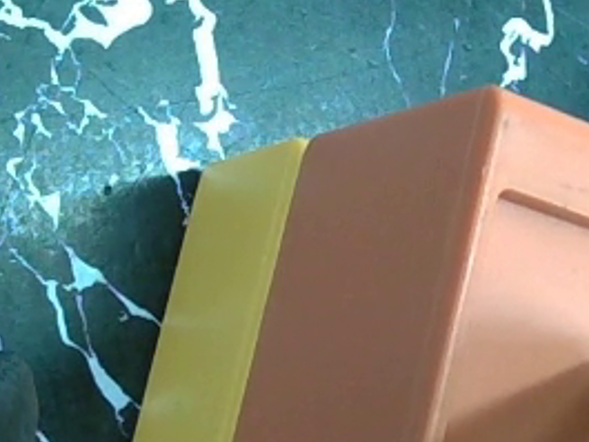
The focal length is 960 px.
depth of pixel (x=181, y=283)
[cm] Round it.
About 24 cm.
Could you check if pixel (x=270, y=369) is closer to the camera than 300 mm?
Yes.
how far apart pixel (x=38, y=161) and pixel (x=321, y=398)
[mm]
About 132 mm.
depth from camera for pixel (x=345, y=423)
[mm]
About 147 mm.
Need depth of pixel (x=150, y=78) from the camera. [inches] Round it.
About 11 in.
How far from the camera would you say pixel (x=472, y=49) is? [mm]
About 310 mm.
